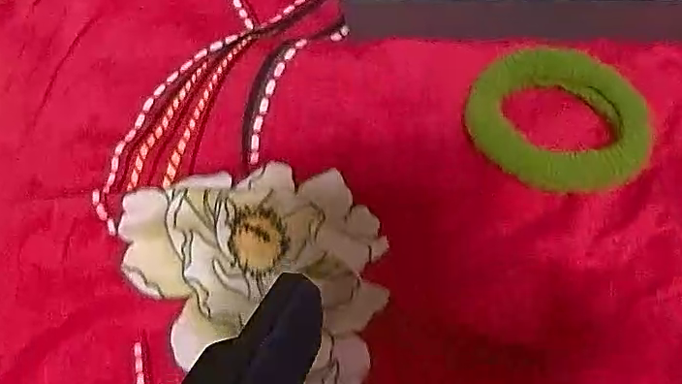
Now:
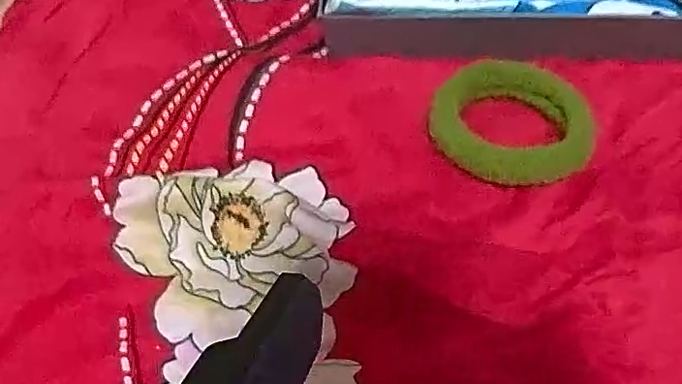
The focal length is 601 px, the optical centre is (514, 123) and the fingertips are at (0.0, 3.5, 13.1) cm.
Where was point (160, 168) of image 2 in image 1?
[167, 175]
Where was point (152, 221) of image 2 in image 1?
[162, 238]
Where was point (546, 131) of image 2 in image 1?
[597, 129]
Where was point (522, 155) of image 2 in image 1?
[571, 158]
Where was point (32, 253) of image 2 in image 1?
[35, 279]
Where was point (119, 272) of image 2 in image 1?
[130, 297]
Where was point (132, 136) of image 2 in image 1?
[134, 138]
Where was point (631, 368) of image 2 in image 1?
out of view
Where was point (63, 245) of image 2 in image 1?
[67, 270]
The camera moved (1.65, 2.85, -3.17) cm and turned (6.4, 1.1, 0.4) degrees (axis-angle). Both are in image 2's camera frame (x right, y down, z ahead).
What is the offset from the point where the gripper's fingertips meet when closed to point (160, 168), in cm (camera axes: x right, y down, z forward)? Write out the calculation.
Same point in image 1: (167, 175)
Lens distortion: noticeable, but triangulation still works here
Corrected for the turn = (167, 175) rotated by (-6.4, -1.1, -0.4) degrees = (146, 247)
Parallax in y = 247 - 168 = 79 px
Pixels from centre = 247 - 123 = 124 px
Depth = (focal length × move down - pixels from centre × move ahead) / parallax = (601 × 2.85 - 124 × (-3.17)) / 79 = (1712.85 - (-393.08)) / 79 = 2105.93 / 79 = 26.7 cm
Right of the camera ≈ -18.1 cm
Down from the camera ≈ 2.3 cm
Offset = (right, down, depth) - fingertips = (-18.1, 2.3, 26.7) - (0.0, 3.5, 13.1) = (-18.1, -1.2, 13.6) cm
Between the fingers? no
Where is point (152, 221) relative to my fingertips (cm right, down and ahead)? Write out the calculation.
Same point in image 1: (162, 238)
Lens distortion: noticeable, but triangulation still works here
Corrected for the turn = (162, 238) rotated by (-6.4, -1.1, -0.4) degrees = (137, 314)
Parallax in y = 314 - 221 = 93 px
Pixels from centre = 314 - 123 = 191 px
Depth = (focal length × move down - pixels from centre × move ahead) / parallax = (601 × 2.85 - 191 × (-3.17)) / 93 = (1712.85 - (-605.47)) / 93 = 2318.32 / 93 = 24.9 cm
Right of the camera ≈ -17.5 cm
Down from the camera ≈ 4.7 cm
Offset = (right, down, depth) - fingertips = (-17.5, 4.7, 24.9) - (0.0, 3.5, 13.1) = (-17.5, 1.2, 11.8) cm
Between the fingers? no
